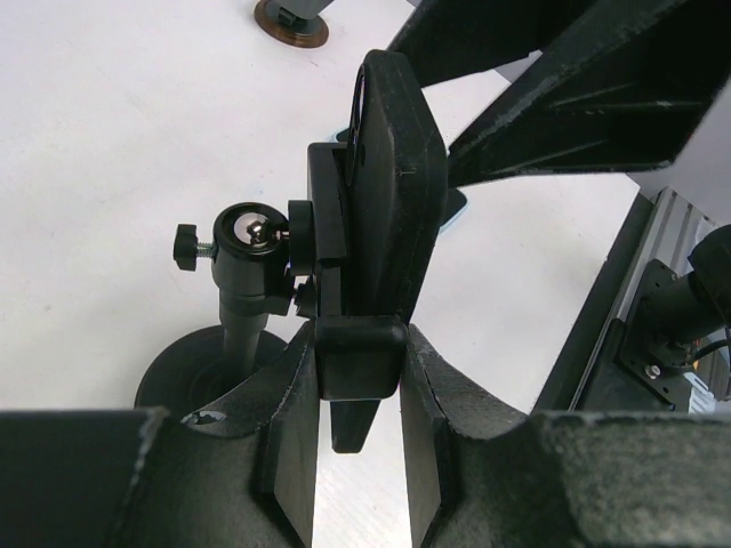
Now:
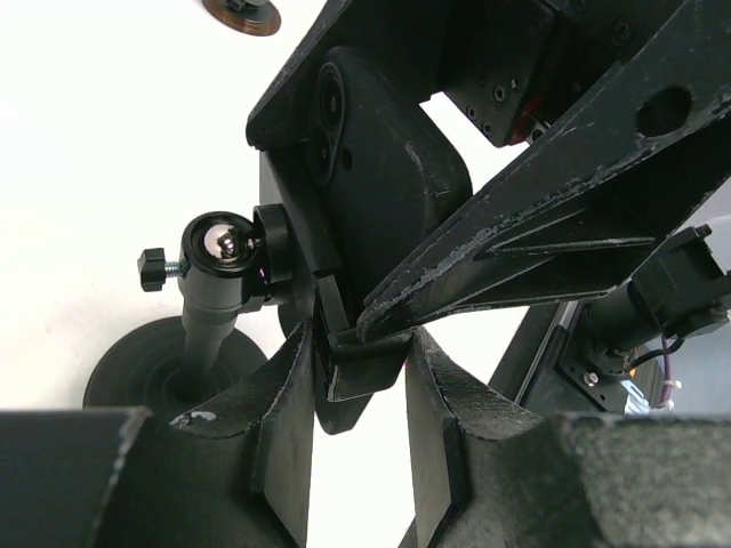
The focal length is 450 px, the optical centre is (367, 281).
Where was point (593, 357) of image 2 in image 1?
[654, 350]
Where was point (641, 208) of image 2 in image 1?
moved
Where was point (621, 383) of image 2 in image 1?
[685, 375]
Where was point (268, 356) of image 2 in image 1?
hidden
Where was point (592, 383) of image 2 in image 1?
[654, 375]
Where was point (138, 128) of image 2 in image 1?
[207, 142]
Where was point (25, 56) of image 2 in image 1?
[108, 83]
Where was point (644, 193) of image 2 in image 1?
moved
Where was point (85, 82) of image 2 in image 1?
[158, 103]
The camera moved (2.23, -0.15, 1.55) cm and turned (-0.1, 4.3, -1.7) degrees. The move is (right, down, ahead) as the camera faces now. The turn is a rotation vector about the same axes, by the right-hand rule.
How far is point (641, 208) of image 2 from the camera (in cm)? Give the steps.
Same point in image 1: it moved, so can't triangulate
Depth ≈ 11.3 cm
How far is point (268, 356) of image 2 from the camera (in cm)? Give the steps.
Same point in image 1: hidden, so can't triangulate
Depth ≈ 31.8 cm
